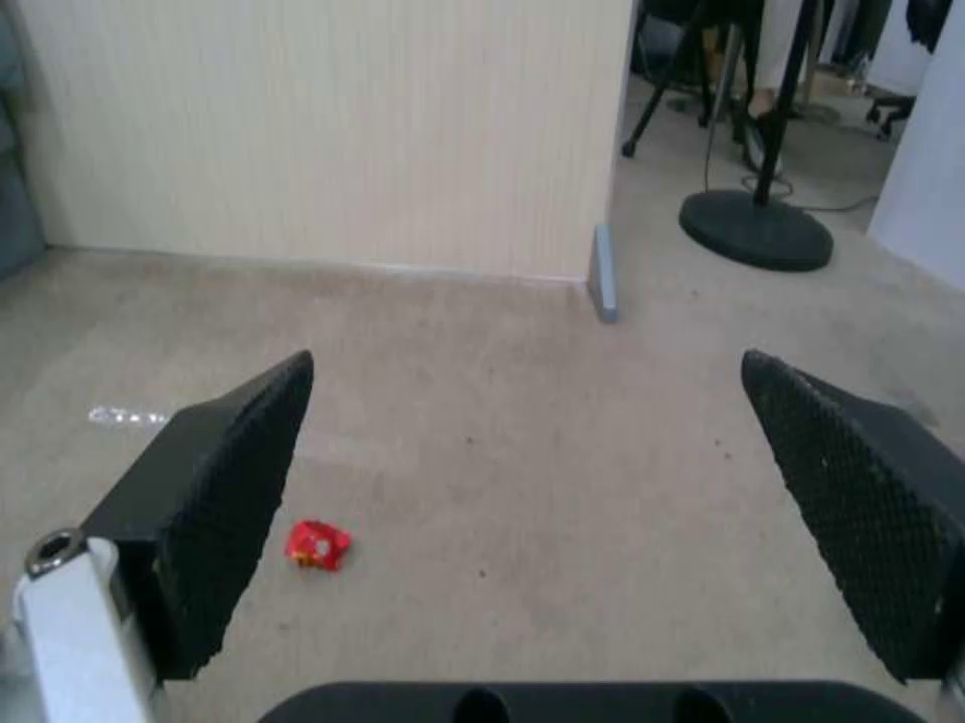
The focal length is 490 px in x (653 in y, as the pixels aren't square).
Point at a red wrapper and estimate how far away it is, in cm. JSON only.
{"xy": [318, 543], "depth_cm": 56.5}
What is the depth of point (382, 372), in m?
0.830
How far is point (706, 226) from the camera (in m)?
1.308
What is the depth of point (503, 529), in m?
0.609
